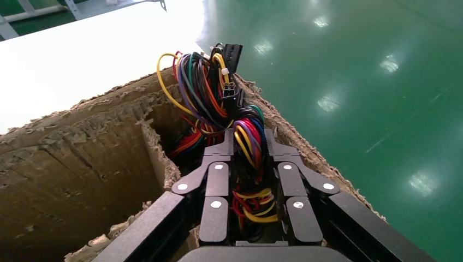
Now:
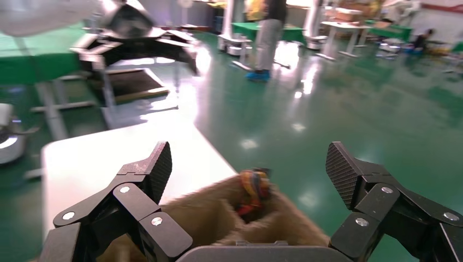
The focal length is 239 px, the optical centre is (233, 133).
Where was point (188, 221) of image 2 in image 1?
[77, 170]
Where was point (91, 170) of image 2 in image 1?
[23, 86]
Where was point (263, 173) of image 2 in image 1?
[225, 54]
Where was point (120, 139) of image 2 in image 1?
[64, 41]
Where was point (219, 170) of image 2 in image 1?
hidden
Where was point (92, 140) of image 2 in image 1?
[25, 44]
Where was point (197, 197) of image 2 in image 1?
[70, 123]
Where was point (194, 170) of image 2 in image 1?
hidden
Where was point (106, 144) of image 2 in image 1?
[44, 50]
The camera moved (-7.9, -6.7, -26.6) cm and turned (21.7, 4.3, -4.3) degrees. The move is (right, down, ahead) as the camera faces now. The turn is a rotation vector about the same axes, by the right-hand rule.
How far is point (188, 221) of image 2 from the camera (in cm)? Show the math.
Match in image 1: (77, 170)
Lens distortion: small
Without the rotation = (77, 170) rotated by (-21.7, -4.3, 4.3) degrees = (18, 263)
Parallax in x = 18 − 188 = -170 px
Pixels from centre = 18 − 233 = -215 px
Depth = (focal length × move right − pixels from centre × move ahead) / parallax = (239 × (-7.9) − (-215) × (-26.6)) / (-170) = (-1888.1 − 5719) / (-170) = -7607.1 / (-170) = 44.7 cm
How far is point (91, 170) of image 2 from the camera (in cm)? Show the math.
Match in image 1: (23, 86)
Lens distortion: small
Without the rotation = (23, 86) rotated by (-21.7, -4.3, 4.3) degrees = (-6, 160)
Parallax in x = -6 − 91 = -97 px
Pixels from centre = -6 − 233 = -239 px
Depth = (focal length × move right − pixels from centre × move ahead) / parallax = (239 × (-7.9) − (-239) × (-26.6)) / (-97) = (-1888.1 − 6357.4) / (-97) = -8245.5 / (-97) = 85.0 cm
